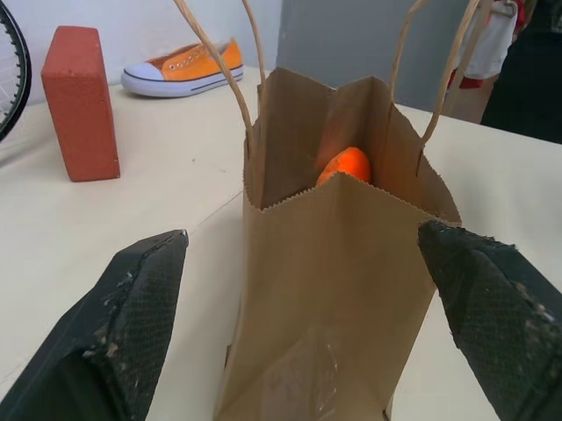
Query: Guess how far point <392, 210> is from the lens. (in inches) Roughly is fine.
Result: roughly 5in
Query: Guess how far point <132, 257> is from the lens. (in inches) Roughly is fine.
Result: roughly 3in
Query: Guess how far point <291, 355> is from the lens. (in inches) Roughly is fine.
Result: roughly 8in
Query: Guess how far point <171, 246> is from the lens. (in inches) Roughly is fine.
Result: roughly 3in
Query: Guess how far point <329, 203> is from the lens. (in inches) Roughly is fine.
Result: roughly 5in
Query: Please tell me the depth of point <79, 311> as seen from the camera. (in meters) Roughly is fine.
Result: roughly 0.06m
